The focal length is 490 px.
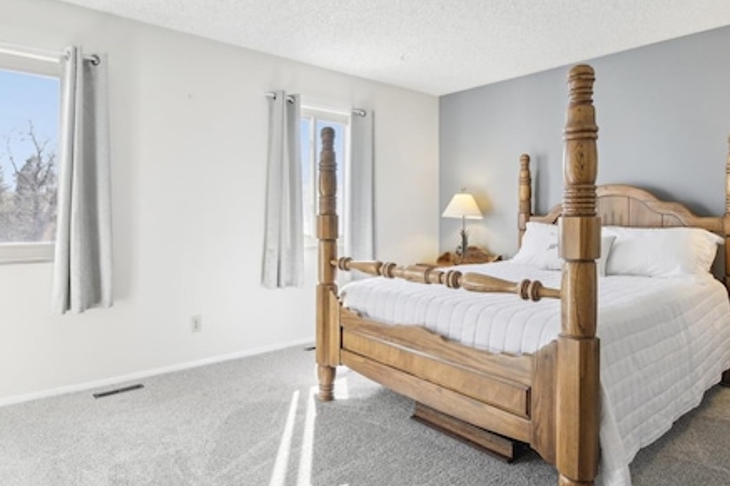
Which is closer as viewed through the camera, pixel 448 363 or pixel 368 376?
pixel 448 363

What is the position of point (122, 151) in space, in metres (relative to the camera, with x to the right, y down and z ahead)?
(-1.61, -0.62, 3.27)

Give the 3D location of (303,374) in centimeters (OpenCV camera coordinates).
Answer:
(-42, 89, 340)

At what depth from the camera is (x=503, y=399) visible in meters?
1.98

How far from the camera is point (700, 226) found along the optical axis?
3.33m

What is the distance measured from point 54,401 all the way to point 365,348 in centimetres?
188

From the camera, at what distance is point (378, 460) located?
222cm

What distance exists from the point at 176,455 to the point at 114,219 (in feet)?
5.52

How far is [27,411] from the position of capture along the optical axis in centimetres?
280

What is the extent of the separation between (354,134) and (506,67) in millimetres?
1467

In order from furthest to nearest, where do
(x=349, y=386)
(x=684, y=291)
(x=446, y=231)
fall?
(x=446, y=231) → (x=349, y=386) → (x=684, y=291)

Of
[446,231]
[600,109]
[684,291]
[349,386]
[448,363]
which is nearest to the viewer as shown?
[448,363]

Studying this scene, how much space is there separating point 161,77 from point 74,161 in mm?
866

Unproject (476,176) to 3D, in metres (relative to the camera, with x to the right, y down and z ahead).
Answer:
(1.13, -0.68, 4.90)

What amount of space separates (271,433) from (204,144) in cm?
214

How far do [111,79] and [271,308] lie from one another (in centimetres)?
203

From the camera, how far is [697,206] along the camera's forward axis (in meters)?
3.46

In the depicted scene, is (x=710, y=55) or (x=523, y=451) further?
(x=710, y=55)

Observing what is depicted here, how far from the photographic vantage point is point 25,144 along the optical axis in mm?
3010

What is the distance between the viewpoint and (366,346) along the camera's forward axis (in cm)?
268

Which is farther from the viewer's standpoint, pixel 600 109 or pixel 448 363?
pixel 600 109

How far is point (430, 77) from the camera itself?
455 cm

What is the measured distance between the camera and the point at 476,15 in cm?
313
